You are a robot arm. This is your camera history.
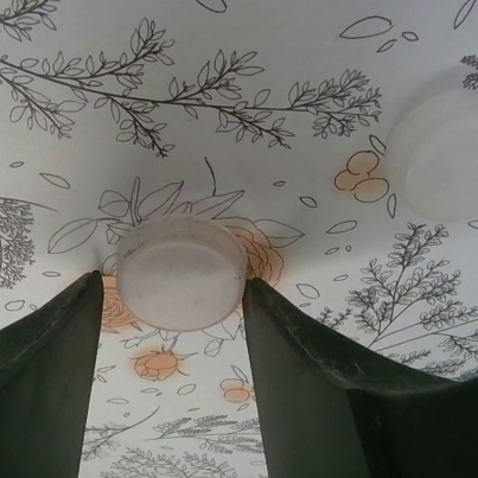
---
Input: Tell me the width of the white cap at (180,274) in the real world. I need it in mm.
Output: 39
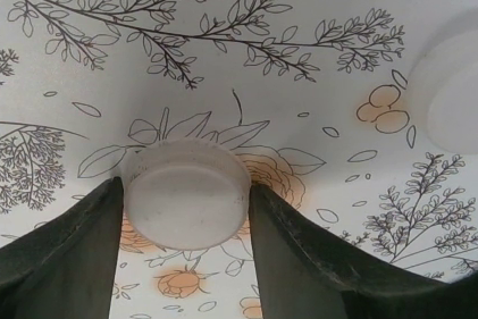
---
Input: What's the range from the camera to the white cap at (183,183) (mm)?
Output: 132
